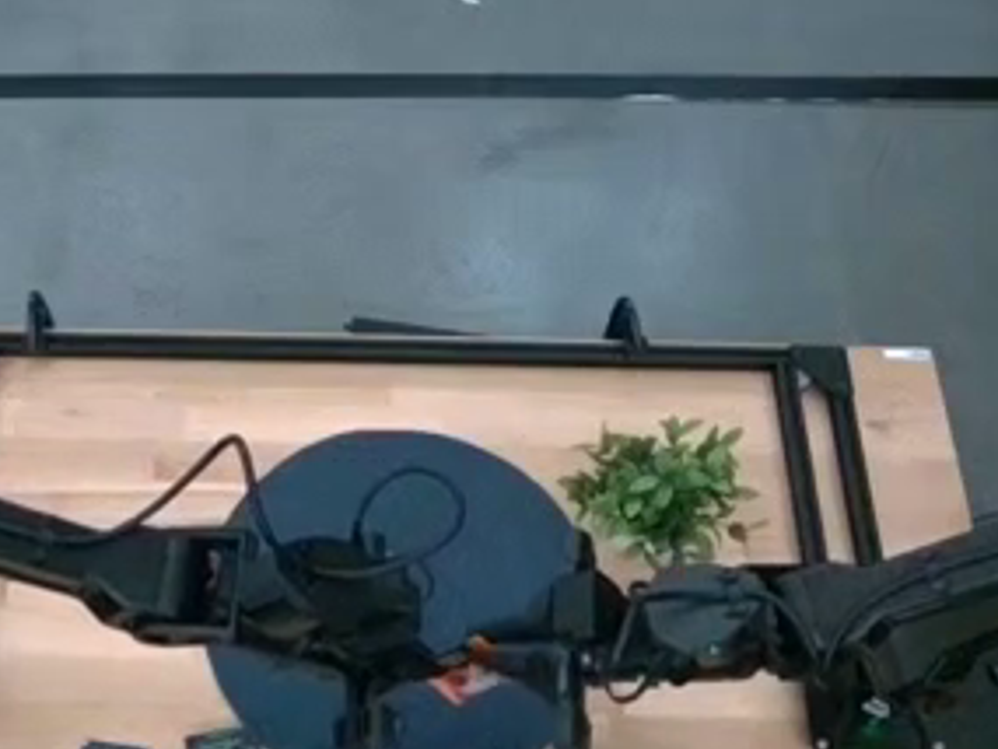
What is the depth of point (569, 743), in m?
0.79
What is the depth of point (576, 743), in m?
0.79
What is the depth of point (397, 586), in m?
0.80
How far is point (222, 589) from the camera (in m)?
0.76
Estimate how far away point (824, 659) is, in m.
0.77
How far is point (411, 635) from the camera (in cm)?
80.0
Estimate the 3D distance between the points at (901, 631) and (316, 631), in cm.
47.8
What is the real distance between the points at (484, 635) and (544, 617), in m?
0.05
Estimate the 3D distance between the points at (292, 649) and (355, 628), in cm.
4.9
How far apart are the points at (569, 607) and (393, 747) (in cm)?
16.0
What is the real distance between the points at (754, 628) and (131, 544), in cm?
43.0
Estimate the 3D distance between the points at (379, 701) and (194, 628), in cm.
15.1
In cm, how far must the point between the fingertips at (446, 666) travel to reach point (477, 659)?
4.3
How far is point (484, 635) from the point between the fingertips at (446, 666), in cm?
4.5
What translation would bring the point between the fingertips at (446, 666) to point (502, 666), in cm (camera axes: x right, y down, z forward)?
3.9, -0.6, -5.0
